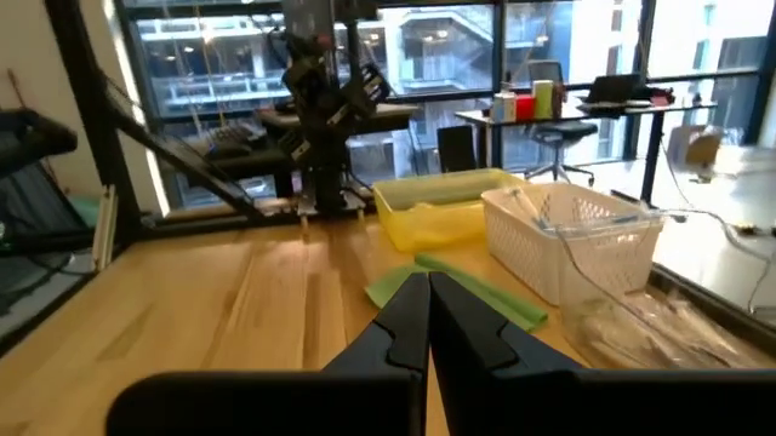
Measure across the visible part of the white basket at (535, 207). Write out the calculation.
True size ≈ 20.1 cm
Edges: (490, 251), (660, 231)
Size in the image = √((660 − 490)² + (251 − 231)²) = 171 px
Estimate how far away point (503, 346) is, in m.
0.064
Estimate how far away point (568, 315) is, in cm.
40.4
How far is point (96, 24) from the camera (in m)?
2.830
